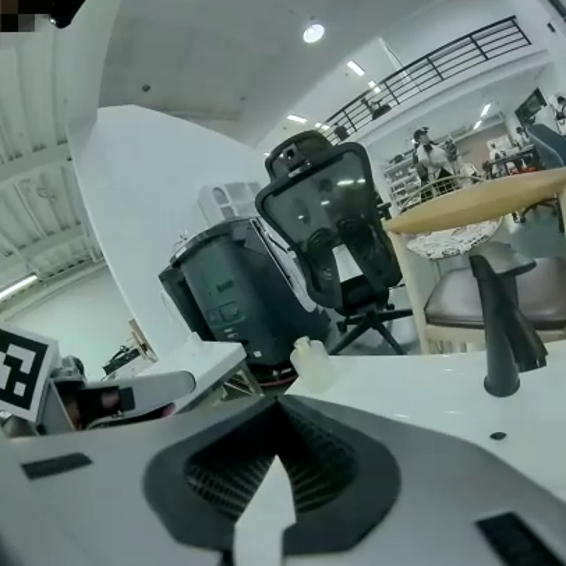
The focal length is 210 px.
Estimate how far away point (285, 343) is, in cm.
122.3
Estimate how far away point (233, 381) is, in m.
0.906
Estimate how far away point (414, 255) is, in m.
0.878
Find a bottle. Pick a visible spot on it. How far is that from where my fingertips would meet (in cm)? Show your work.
Where the fingertips would meet: at (265, 392), depth: about 10.7 cm
Bottle: at (311, 361), depth: about 36.3 cm
Forward = object depth - fingertip depth = 36.3 - 10.7 = 25.6 cm
Right of the fingertips: about 6.6 cm
Down from the fingertips: about 7.0 cm
Distance = sqrt(forward^2 + right^2 + down^2) = sqrt(25.6^2 + 6.6^2 + 7.0^2) = 27.3 cm
